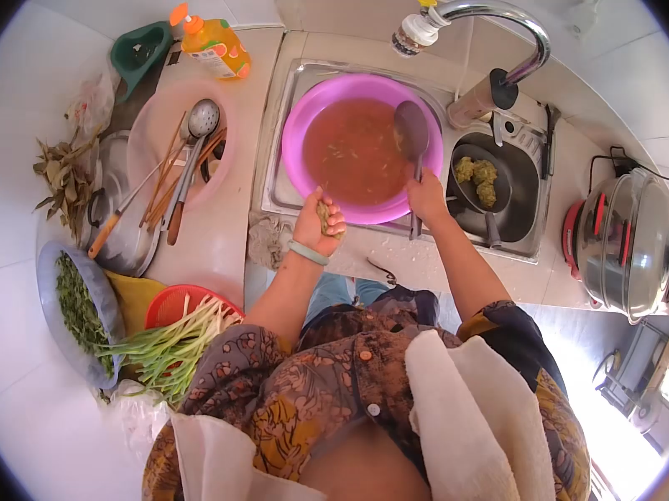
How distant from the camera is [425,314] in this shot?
0.417 m

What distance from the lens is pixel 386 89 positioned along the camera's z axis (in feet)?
1.653

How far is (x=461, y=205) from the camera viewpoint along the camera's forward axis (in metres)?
0.629

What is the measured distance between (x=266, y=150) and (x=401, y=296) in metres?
0.426

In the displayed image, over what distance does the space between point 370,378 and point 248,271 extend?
16.84 inches

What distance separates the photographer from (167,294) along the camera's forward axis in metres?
0.529

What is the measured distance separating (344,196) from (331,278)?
1.231ft

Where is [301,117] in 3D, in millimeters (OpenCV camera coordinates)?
(-71, -292, 507)

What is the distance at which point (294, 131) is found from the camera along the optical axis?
516 mm

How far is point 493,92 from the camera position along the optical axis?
287 mm

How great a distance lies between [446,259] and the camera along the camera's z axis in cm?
38.9

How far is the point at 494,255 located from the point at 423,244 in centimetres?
19.2

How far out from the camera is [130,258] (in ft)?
1.768

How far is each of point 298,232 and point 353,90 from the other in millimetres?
379

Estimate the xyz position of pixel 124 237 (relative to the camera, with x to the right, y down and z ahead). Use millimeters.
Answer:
(-556, -32, 511)

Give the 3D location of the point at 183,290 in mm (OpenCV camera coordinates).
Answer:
(-369, 100, 547)

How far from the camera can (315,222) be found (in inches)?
16.49
